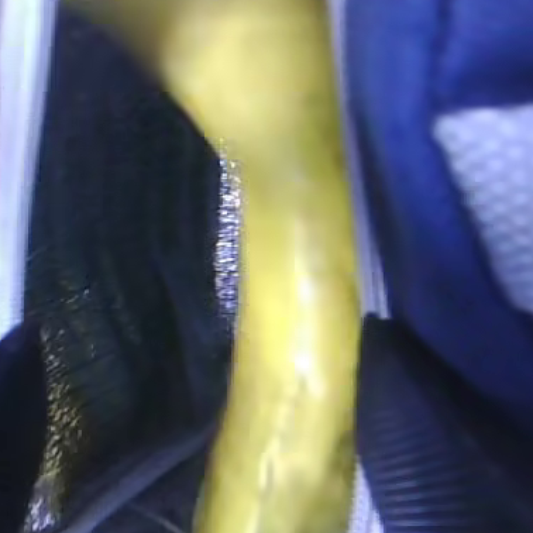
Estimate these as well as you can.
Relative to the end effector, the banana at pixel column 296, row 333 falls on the right.
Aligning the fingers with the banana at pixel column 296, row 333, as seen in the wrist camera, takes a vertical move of 7 mm up.
